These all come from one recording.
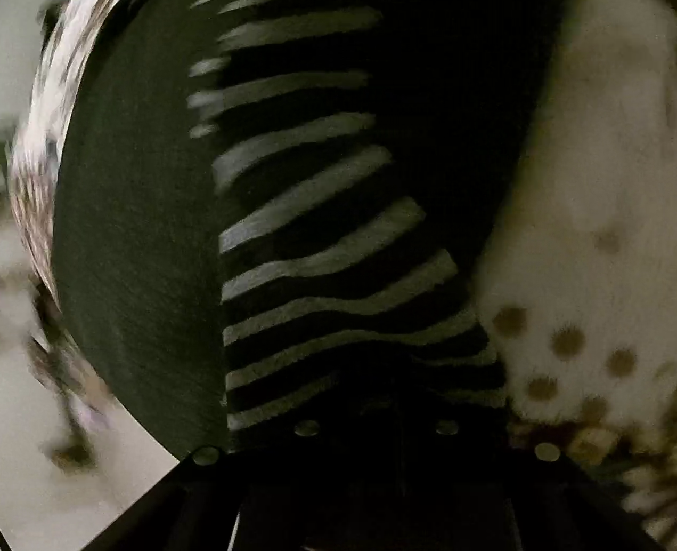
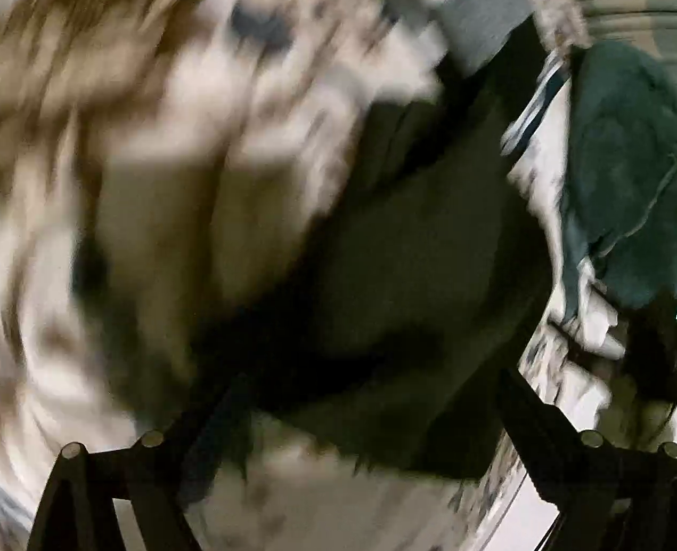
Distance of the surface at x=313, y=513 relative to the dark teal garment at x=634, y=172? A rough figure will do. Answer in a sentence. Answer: Taking depth into account, the dark teal garment at x=634, y=172 and the surface at x=313, y=513 are 31 inches apart.
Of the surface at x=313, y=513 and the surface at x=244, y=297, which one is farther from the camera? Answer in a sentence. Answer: In this photo, of the surface at x=244, y=297 and the surface at x=313, y=513, the more distant one is the surface at x=313, y=513.
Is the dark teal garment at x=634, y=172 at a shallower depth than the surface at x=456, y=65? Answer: No
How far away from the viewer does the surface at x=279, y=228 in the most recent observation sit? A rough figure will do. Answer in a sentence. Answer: Seen from the camera, the surface at x=279, y=228 in the most recent observation lies at a depth of 7 inches.
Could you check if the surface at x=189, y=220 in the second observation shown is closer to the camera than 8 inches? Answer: Yes
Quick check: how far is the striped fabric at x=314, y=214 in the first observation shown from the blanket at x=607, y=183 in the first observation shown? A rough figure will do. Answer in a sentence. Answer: As the crow flies, the striped fabric at x=314, y=214 in the first observation shown to the blanket at x=607, y=183 in the first observation shown is 3 inches.
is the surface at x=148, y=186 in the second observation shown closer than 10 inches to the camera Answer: Yes
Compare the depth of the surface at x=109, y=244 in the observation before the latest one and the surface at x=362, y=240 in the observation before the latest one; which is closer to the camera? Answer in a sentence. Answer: Checking the surface at x=109, y=244 in the observation before the latest one against the surface at x=362, y=240 in the observation before the latest one, the one with less depth is the surface at x=362, y=240 in the observation before the latest one.
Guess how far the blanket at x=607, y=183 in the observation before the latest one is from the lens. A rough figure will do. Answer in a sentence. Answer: The blanket at x=607, y=183 in the observation before the latest one lies at roughly 2 inches from the camera.
